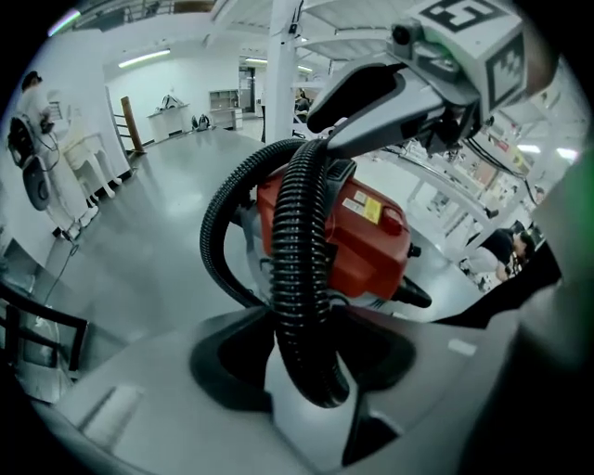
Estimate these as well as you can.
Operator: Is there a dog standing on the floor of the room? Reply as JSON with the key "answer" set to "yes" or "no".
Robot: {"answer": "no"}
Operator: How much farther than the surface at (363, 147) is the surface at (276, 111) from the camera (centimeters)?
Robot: Roughly 108.3 cm
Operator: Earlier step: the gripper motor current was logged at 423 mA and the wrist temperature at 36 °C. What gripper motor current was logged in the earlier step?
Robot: The gripper motor current was logged at 423 mA.
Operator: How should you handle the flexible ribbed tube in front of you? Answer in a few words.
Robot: Grip gently, avoiding kinks or crushing.
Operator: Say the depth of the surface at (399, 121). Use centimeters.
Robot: Roughly 7.1 cm
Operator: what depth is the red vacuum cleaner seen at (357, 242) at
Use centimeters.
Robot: Roughly 16.3 cm
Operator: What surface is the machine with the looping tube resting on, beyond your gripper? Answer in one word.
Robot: Floor
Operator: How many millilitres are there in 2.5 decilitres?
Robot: There are 250 millilitres in 2.5 decilitres.
